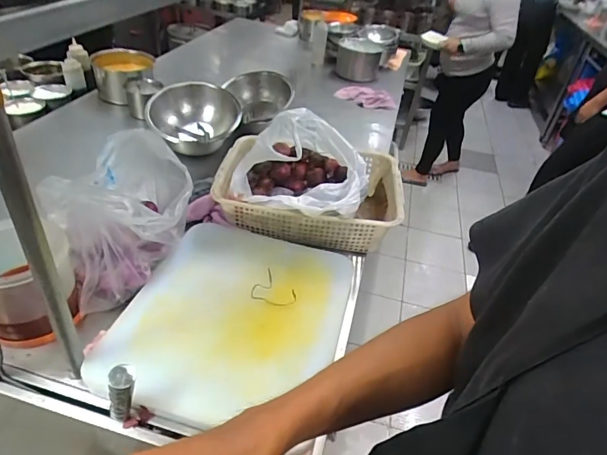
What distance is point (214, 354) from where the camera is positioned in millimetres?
630

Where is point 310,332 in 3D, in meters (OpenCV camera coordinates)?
(0.011, 0.168, 0.672)

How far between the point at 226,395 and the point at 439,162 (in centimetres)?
231.0

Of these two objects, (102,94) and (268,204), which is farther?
(102,94)

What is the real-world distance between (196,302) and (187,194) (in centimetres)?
22.0

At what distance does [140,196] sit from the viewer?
0.879m

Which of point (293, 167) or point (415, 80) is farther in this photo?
point (415, 80)

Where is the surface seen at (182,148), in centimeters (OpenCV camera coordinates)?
(-30.9, -20.2, 107.1)

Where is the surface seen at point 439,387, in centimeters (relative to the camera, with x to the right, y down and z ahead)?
(12.8, 15.2, 39.5)

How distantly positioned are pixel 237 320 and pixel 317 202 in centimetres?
26.7

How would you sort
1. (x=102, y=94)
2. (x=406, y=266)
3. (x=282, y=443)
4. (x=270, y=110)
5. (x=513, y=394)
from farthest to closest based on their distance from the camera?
(x=406, y=266) → (x=102, y=94) → (x=270, y=110) → (x=282, y=443) → (x=513, y=394)

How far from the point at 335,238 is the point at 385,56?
4.138ft

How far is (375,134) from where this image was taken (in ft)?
4.368

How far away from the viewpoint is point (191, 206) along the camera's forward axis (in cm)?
89.9

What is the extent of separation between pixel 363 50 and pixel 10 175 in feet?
5.577

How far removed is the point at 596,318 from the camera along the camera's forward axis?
0.688ft

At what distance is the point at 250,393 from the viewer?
0.599 metres

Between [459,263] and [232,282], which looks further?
[459,263]

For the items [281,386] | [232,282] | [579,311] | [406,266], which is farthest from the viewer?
[406,266]

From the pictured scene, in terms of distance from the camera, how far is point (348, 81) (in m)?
1.677

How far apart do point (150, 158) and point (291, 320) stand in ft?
1.362

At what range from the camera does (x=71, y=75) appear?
54.56 inches

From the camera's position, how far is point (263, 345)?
64.8 cm
